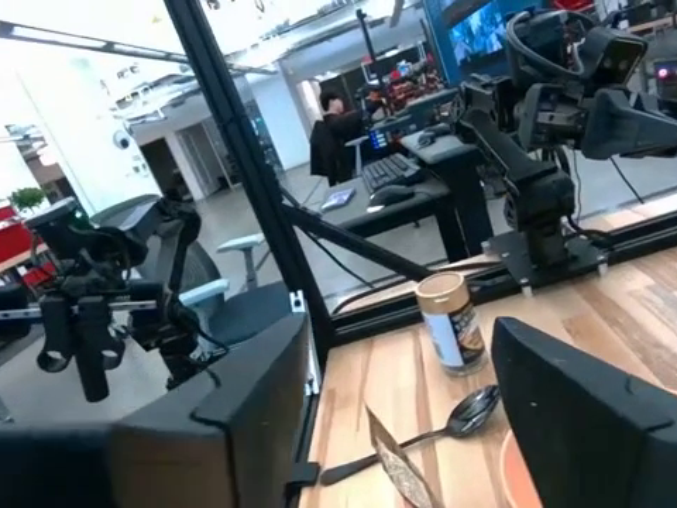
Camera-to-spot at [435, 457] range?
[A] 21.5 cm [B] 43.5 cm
B
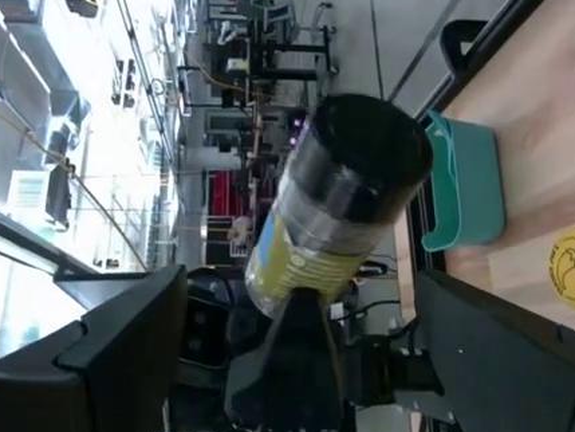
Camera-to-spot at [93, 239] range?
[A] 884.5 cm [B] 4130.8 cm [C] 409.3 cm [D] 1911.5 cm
C
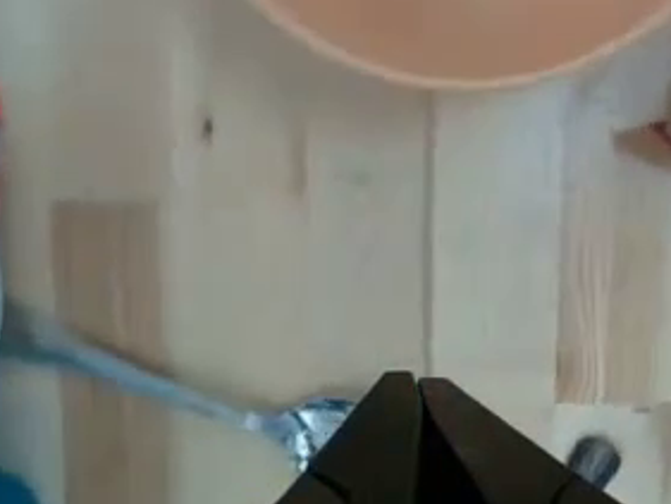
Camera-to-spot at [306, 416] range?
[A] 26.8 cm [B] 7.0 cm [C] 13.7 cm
A
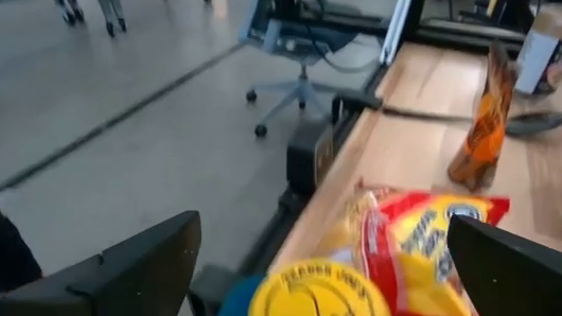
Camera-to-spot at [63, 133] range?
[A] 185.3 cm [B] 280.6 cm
A
